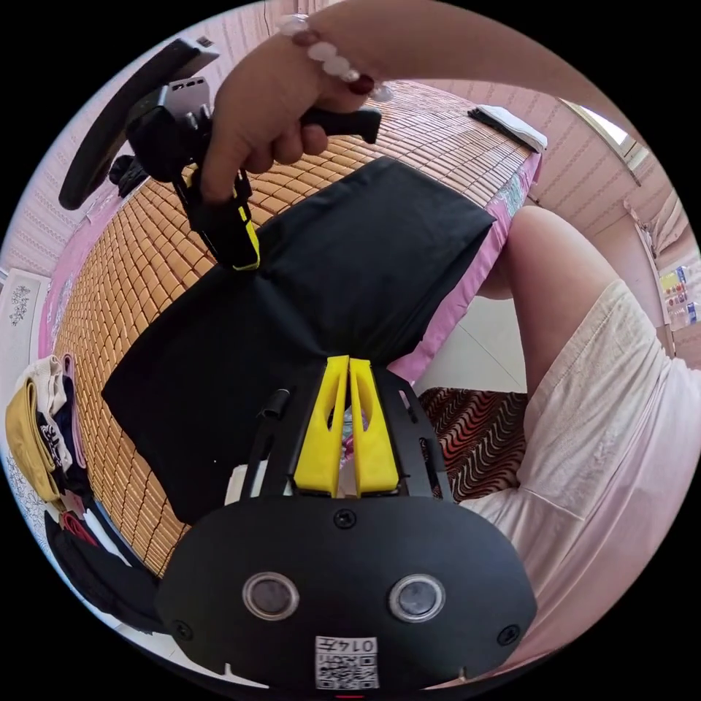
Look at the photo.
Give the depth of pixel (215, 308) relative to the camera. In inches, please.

Estimated at 7.3 inches.

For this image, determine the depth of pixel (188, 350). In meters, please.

I'd say 0.179 meters.

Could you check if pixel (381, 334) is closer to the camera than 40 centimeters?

Yes.

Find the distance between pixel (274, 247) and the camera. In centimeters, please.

About 19.5 centimeters from the camera.

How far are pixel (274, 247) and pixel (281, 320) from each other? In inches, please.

Somewhere around 3.4 inches.

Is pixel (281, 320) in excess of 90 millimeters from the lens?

Yes.

